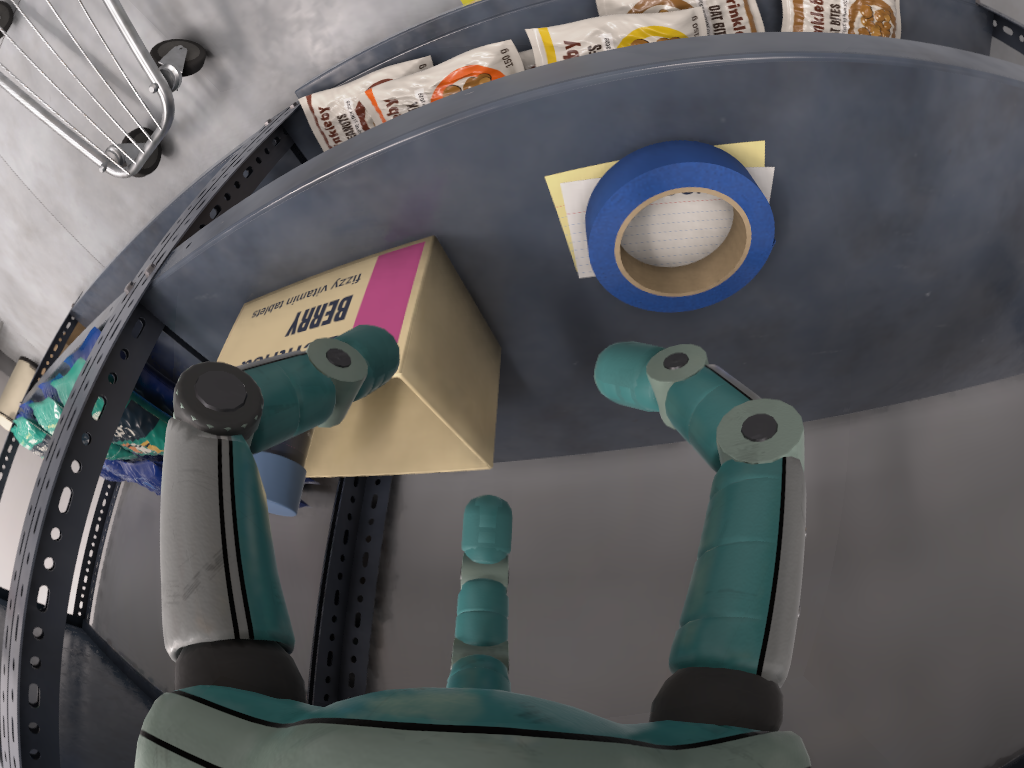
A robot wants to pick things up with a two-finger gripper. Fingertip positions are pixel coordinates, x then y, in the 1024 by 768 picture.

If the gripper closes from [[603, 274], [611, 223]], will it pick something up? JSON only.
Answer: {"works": false, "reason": "finger_hits_object"}

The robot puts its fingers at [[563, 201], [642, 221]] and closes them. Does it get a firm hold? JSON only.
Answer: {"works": true}

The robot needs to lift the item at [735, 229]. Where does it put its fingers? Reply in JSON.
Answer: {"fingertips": [[577, 261], [638, 239]]}

